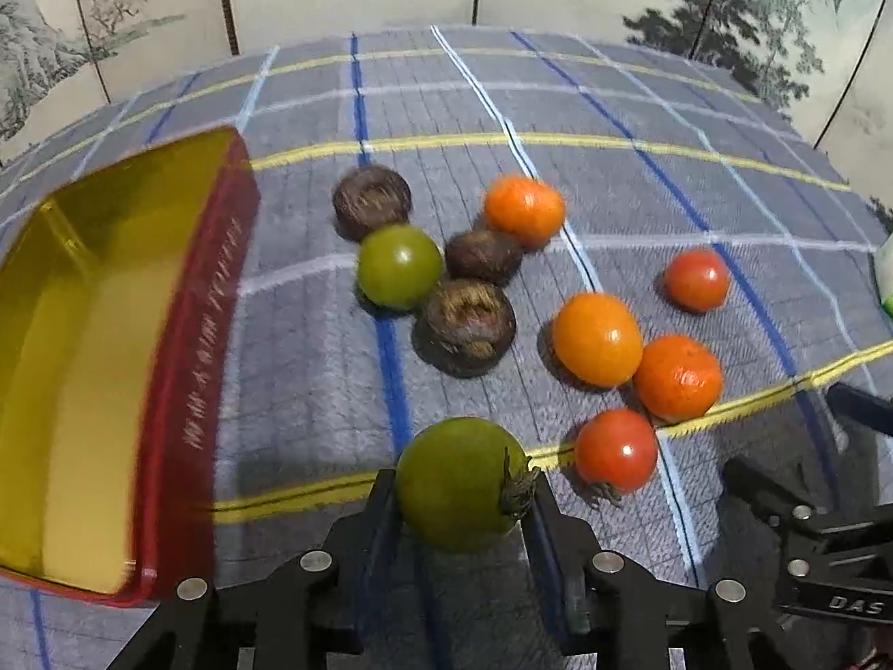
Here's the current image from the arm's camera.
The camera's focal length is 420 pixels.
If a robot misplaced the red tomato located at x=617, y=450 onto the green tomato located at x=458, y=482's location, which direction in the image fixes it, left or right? right
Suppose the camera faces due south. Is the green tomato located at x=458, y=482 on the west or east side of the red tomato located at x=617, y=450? east
